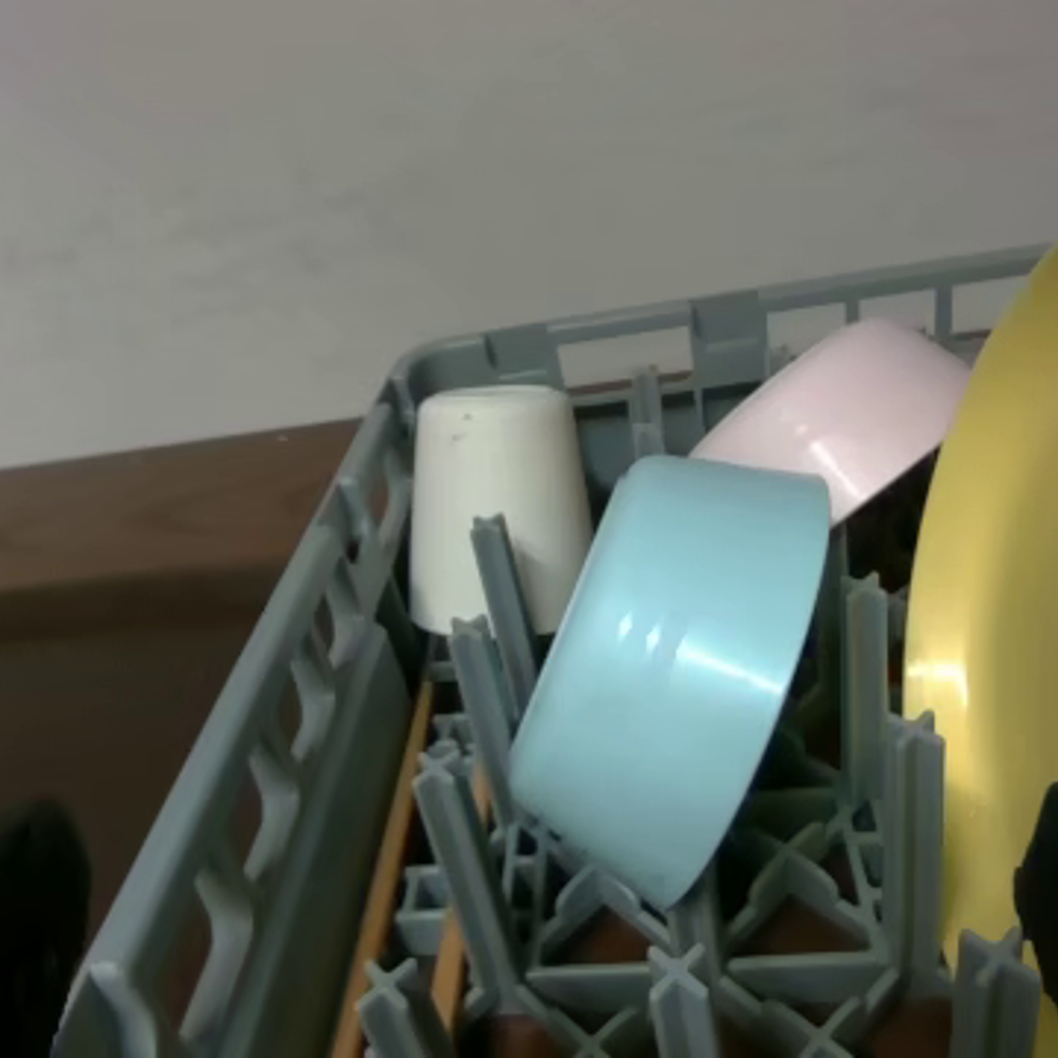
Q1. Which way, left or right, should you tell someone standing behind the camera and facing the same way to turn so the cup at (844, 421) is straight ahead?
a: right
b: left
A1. a

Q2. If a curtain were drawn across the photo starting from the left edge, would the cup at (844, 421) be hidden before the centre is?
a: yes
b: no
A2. b

